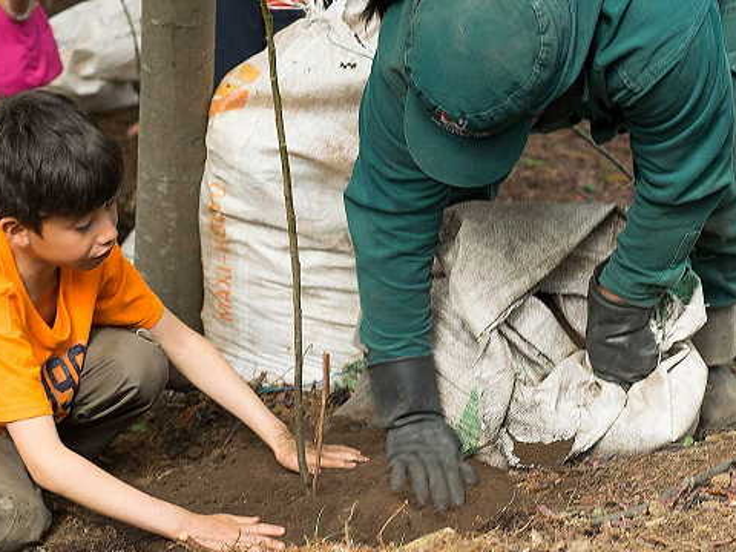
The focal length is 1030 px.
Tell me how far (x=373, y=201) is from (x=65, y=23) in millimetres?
2395

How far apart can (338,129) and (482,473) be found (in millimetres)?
949

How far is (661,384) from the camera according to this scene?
239 centimetres

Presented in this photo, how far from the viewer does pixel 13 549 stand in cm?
210

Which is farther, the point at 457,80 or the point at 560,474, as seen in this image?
the point at 560,474

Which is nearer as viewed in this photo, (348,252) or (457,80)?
(457,80)

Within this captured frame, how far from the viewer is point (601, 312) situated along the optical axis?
2.36m

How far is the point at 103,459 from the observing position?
252 centimetres

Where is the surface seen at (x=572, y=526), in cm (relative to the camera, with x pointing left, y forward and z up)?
(-39, 200, -48)

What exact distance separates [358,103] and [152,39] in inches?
21.4

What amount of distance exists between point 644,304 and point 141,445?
4.23 ft

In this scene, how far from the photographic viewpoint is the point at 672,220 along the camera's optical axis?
216 cm

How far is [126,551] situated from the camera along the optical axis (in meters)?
2.10

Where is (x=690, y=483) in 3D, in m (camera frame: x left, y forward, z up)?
(-0.64, 2.08, -0.41)

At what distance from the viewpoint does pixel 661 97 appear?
197 cm

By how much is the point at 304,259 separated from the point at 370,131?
2.12 feet

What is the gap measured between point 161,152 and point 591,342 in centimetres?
121

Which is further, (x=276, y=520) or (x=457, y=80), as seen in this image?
(x=276, y=520)

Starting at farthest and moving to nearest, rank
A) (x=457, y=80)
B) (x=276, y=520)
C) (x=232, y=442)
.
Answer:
(x=232, y=442)
(x=276, y=520)
(x=457, y=80)

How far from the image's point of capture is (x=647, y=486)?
216 centimetres

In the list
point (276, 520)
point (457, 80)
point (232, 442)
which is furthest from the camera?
point (232, 442)

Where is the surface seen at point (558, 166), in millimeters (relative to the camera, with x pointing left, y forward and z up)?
(-911, 4947, 524)

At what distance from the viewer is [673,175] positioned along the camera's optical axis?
6.83ft
